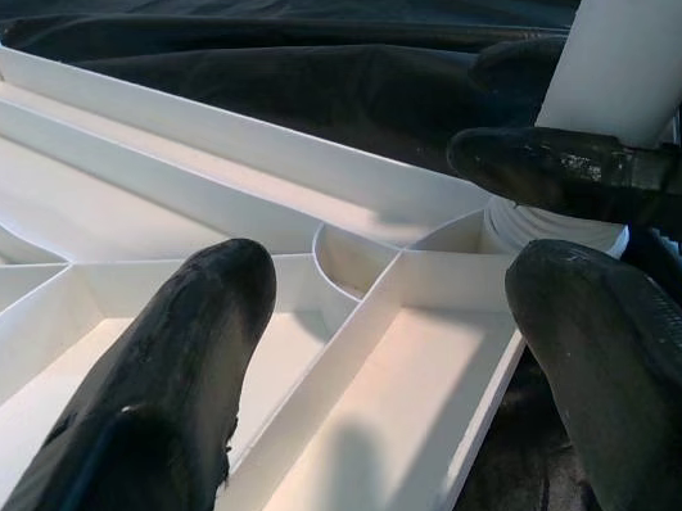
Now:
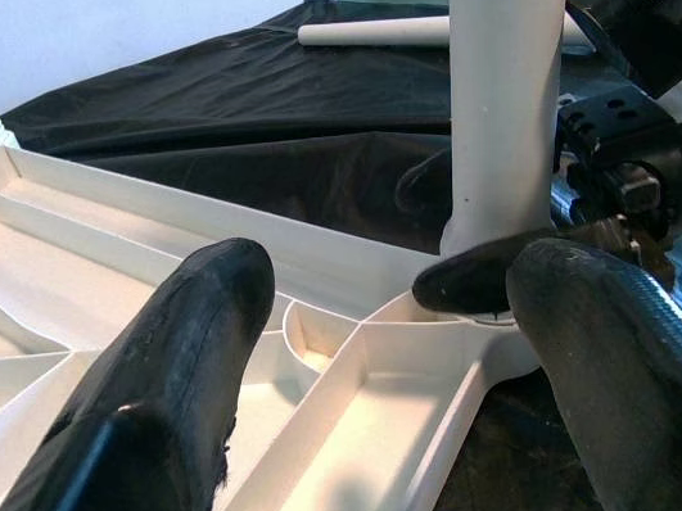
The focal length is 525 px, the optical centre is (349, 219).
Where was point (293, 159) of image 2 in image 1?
[283, 73]
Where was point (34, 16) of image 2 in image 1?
out of view
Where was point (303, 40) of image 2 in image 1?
out of view
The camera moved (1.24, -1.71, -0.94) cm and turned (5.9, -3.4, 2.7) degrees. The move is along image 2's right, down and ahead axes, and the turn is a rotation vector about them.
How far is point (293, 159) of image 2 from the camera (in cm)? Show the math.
Match in image 1: (283, 73)
Lens distortion: small
With the camera's turn undone = (283, 73) rotated by (-5.9, 3.4, -2.7) degrees = (310, 133)
Disparity in y = 133 - 159 = -26 px
Pixels from centre = 133 - 219 = -86 px
Depth = (focal length · move down - pixels from centre · move ahead) / disparity = (525 · (-1.71) - (-86) · (-0.94)) / (-26) = (-897.75 - 80.84) / (-26) = -978.59 / (-26) = 37.6 cm
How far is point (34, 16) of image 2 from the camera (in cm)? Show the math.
Match in image 1: out of view, so can't triangulate
Depth by eye ≈ 64.0 cm
